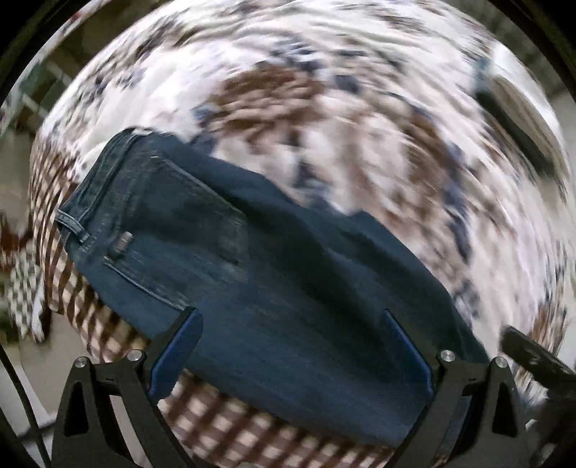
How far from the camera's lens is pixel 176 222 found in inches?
6.82

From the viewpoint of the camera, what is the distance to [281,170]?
0.668ft

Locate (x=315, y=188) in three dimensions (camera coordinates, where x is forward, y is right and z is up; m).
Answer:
(0.200, 0.024, 0.053)

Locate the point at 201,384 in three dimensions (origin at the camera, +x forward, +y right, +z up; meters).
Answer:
(0.163, -0.081, -0.128)

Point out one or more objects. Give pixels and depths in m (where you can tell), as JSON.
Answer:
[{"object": "pants", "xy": [273, 288], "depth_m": 0.172}, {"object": "white floral blanket", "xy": [360, 126], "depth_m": 0.209}, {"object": "brown-and-white checked sheet", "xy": [251, 439]}]

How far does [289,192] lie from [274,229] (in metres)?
0.044

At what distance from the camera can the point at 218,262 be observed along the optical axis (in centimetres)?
17.3

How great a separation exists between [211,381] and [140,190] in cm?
18.3

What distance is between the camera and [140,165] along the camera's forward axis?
0.176 m

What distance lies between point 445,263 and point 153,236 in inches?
11.44

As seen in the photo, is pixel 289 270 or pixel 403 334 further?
pixel 289 270

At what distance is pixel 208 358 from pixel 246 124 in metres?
0.230

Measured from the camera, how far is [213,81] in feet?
0.743

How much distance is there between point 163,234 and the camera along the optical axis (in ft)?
0.571

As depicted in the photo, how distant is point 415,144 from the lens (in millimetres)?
208

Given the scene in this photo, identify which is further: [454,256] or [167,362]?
[454,256]

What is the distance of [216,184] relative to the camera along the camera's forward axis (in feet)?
0.587

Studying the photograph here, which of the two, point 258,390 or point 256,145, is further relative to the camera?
point 256,145
